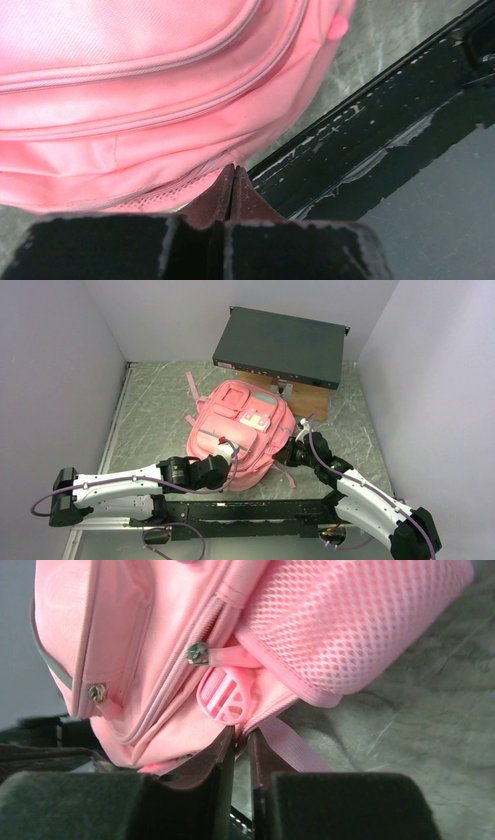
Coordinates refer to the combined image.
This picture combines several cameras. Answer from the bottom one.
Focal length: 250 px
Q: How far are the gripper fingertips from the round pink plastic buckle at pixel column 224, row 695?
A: 2.6 cm.
